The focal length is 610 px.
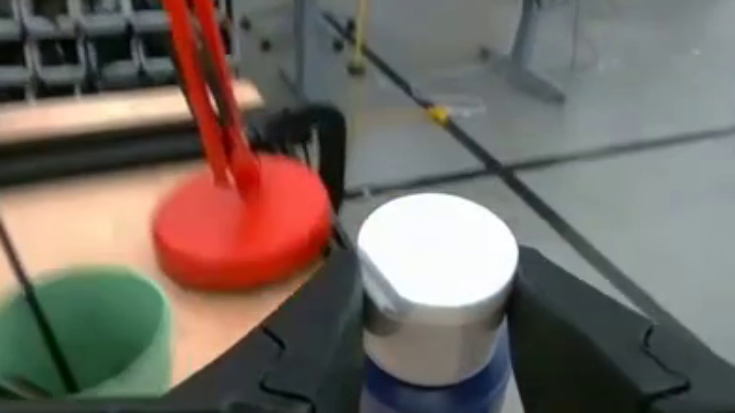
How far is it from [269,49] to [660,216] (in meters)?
2.02

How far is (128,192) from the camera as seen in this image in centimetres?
56.8

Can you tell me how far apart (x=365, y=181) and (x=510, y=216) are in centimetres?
52.0

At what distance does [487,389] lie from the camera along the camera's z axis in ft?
0.35

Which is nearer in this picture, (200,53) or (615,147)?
(200,53)

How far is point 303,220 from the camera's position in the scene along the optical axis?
0.48 metres

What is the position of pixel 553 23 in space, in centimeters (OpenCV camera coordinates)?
(114.3, -112.7, 366.7)

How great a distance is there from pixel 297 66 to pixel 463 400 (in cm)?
265.9

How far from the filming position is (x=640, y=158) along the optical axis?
2444 mm

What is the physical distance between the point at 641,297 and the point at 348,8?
9.078 feet

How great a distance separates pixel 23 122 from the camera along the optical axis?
2.103 feet

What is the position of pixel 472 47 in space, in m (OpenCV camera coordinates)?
(0.597, -0.903, 3.405)

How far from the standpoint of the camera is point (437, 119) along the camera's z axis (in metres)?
2.63

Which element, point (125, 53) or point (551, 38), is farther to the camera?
point (551, 38)

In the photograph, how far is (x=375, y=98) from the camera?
276.2 cm

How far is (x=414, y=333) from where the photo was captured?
0.10 metres

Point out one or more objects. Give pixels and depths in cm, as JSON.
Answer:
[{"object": "white-capped blue bottle", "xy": [429, 336], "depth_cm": 9.6}]

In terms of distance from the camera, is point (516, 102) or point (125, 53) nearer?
point (125, 53)
